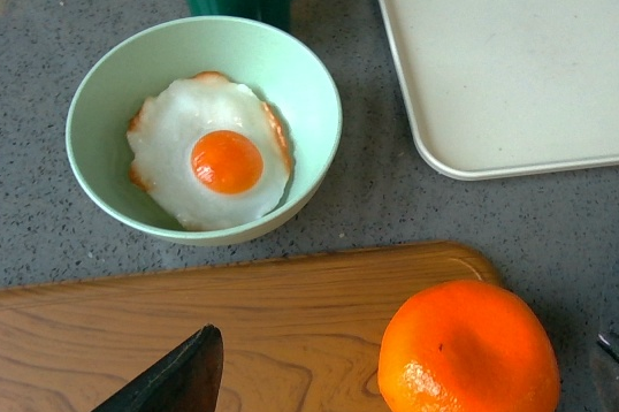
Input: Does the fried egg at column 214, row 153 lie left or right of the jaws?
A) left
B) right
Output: A)
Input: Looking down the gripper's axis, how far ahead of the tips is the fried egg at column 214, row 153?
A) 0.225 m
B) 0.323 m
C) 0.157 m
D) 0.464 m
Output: C)
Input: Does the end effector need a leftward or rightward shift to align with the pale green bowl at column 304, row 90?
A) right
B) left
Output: B)
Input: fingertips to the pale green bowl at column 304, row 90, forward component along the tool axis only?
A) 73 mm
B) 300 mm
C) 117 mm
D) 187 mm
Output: D)
